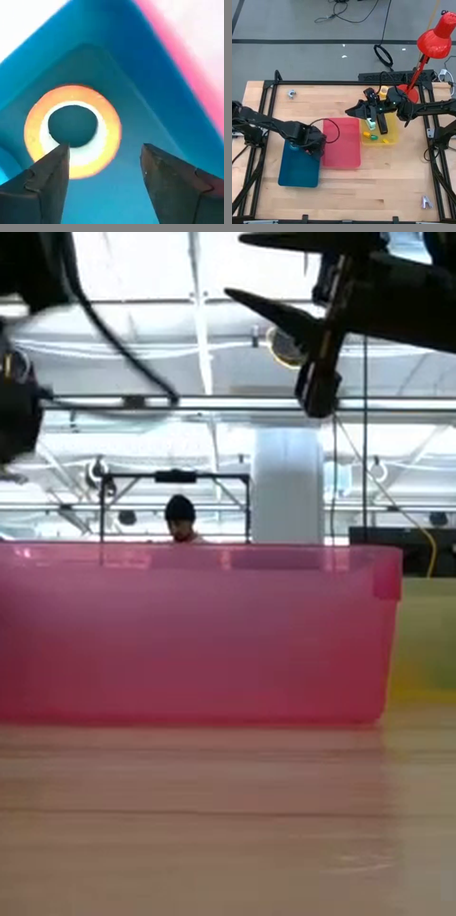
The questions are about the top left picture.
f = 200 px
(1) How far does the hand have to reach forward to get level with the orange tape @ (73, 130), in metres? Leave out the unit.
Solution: 0.046
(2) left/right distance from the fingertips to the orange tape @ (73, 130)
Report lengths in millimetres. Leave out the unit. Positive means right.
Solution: -19
